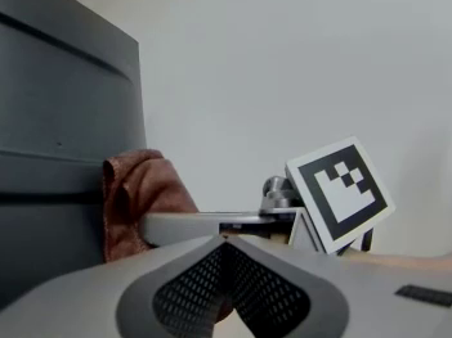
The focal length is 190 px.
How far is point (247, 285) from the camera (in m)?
0.085
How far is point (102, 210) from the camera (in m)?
0.142
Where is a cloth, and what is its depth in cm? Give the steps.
Position in the image: (137, 198)
Edge pixels: (103, 213), (185, 185)
Size in the image = √((185 - 103)² + (213 - 185)²) = 87 px
Real size ≈ 7.5 cm
Distance = focal length · real size / size in the image = 190 · 7.5 / 87 = 16.4 cm
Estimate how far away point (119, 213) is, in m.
0.151
